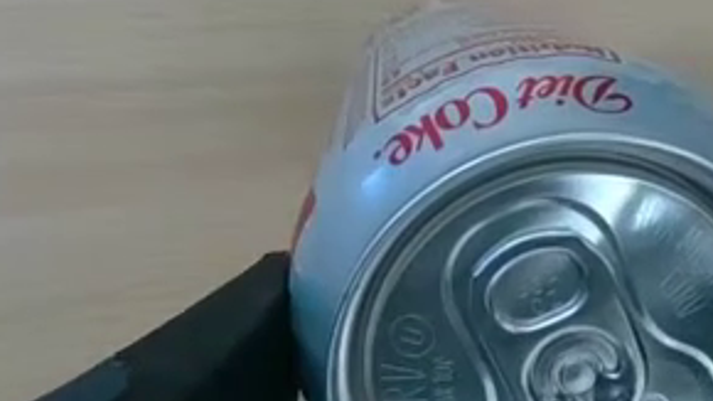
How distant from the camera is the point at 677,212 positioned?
3.05 inches

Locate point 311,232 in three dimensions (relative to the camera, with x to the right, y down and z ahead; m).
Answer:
(-0.005, 0.004, 0.092)

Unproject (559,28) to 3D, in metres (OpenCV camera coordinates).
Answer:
(0.051, -0.043, 0.193)

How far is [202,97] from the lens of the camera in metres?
0.199

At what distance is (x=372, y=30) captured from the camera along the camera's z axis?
0.194 metres

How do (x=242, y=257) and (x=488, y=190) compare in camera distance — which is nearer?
(x=488, y=190)

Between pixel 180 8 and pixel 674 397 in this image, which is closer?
pixel 674 397

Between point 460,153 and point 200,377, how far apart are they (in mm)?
31

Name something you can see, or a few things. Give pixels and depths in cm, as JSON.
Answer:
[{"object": "Diet Coke can", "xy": [542, 340], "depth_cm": 8.2}]

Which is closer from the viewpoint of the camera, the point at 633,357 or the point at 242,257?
the point at 633,357

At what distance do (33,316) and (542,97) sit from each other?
17.4 cm

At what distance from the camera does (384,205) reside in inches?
3.16

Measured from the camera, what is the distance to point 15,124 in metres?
0.202

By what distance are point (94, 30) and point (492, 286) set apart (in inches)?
5.66

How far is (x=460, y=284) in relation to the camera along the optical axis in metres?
0.081

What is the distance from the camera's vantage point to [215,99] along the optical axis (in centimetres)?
19.9

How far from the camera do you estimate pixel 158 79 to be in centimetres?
19.8

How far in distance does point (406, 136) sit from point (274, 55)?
0.117 metres
